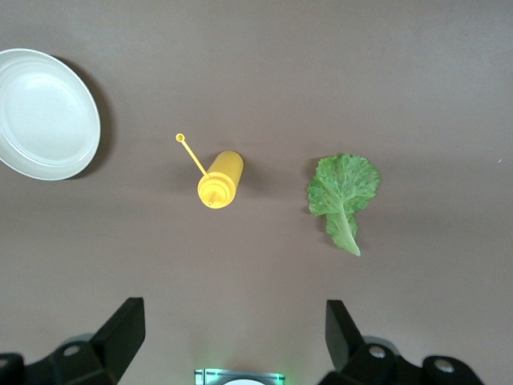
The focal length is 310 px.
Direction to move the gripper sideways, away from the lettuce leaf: left.
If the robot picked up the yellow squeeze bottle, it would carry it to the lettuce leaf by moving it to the right in the frame.
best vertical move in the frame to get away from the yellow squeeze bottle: down
